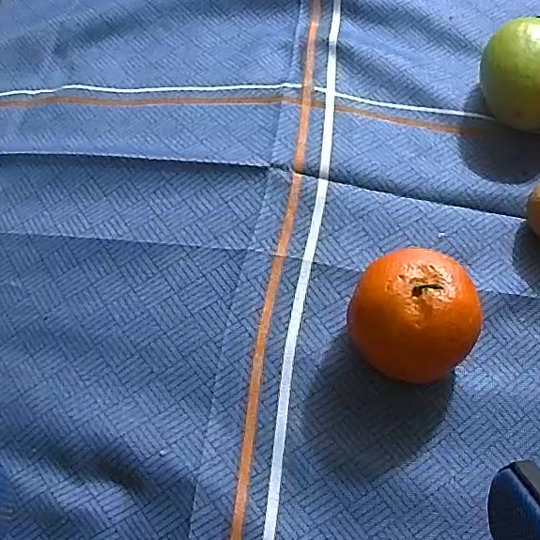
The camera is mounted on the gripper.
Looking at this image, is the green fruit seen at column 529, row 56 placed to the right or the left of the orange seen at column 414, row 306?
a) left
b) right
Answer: b
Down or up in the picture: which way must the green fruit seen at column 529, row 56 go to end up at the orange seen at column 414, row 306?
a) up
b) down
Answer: b
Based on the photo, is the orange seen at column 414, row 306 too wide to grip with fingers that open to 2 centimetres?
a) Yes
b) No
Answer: a
